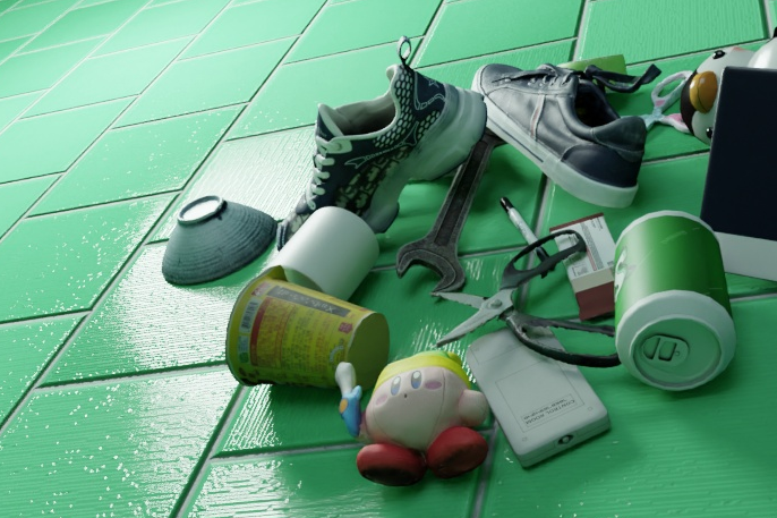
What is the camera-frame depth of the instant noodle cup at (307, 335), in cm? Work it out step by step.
Edges: (227, 328), (388, 327)
True span across the view ≈ 13.8 cm
Span in pixels = √((388 - 227)² + (328 - 327)²) = 161 px
Focal length ≈ 1040 px
Depth = focal length · true span / span in pixels = 1040 · 13.8 / 161 = 89.1 cm
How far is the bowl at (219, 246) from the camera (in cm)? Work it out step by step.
Edges: (167, 241), (273, 241)
True span across the view ≈ 11.8 cm
Span in pixels = 273 - 167 = 106 px
Depth = focal length · true span / span in pixels = 1040 · 11.8 / 106 = 115.8 cm
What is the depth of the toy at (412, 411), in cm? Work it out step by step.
Edges: (340, 415), (489, 415)
True span across the view ≈ 11.5 cm
Span in pixels = 489 - 340 = 149 px
Depth = focal length · true span / span in pixels = 1040 · 11.5 / 149 = 80.3 cm
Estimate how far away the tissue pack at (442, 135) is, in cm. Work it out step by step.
Edges: (473, 90), (408, 181)
True span across the view ≈ 13.0 cm
Span in pixels = √((473 - 408)² + (181 - 90)²) = 112 px
Depth = focal length · true span / span in pixels = 1040 · 13.0 / 112 = 120.7 cm
